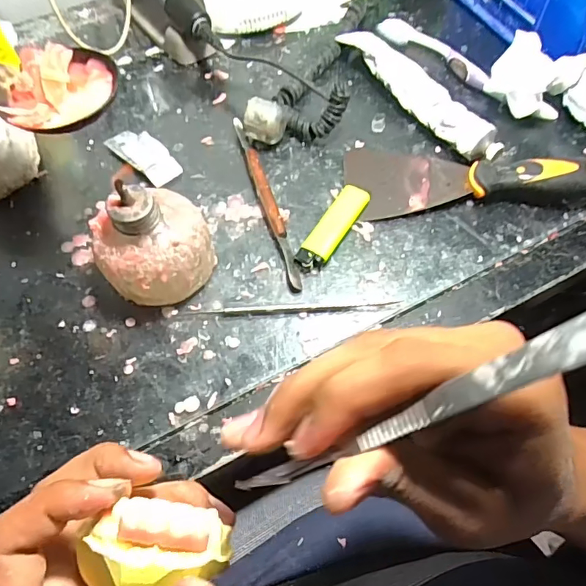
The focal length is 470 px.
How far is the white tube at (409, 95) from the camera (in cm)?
40.9
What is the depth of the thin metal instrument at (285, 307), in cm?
33.6
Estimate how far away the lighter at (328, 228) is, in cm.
35.7
